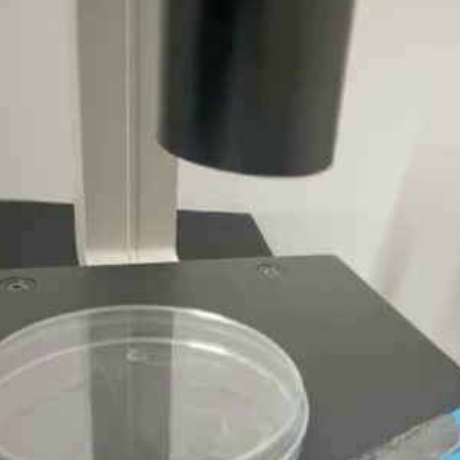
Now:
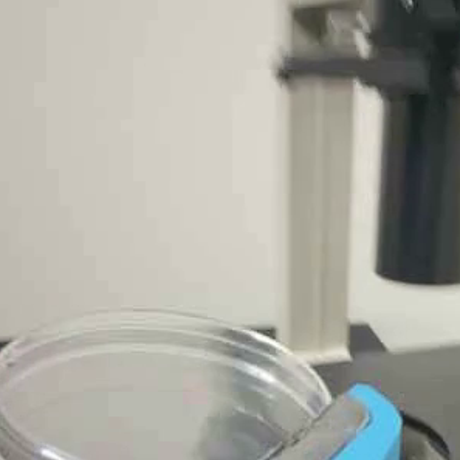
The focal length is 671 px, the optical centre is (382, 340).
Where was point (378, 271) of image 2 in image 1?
[168, 148]
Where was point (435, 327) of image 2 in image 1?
[313, 237]
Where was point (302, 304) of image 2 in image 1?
[104, 187]
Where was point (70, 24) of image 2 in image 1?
out of view
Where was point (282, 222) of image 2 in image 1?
[74, 60]
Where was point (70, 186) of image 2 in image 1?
out of view
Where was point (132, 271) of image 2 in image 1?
out of view
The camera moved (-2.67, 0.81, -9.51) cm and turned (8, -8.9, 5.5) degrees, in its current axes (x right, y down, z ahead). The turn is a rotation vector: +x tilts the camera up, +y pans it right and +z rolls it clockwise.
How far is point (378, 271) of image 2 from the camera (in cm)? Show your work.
Match in image 1: (168, 148)
Lens distortion: small
Without the rotation = (168, 148) rotated by (-8, 8.9, -5.5) degrees = (271, 266)
Parallax in x = 271 − 378 = -107 px
Pixels from centre = 271 − 382 = -111 px
Depth = (focal length × move right − pixels from centre × move ahead) / parallax = (671 × (-2.67) − (-111) × (-9.51)) / (-107) = (-1791.57 − 1055.61) / (-107) = -2847.18 / (-107) = 26.6 cm
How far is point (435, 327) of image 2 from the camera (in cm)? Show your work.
Match in image 1: (313, 237)
Lens distortion: small
Without the rotation = (313, 237) rotated by (-8, 8.9, -5.5) degrees = (413, 334)
Parallax in x = 413 − 435 = -22 px
Pixels from centre = 413 − 382 = 31 px
Depth = (focal length × move right − pixels from centre × move ahead) / parallax = (671 × (-2.67) − 31 × (-9.51)) / (-22) = (-1791.57 − (-294.81)) / (-22) = -1496.76 / (-22) = 68.0 cm
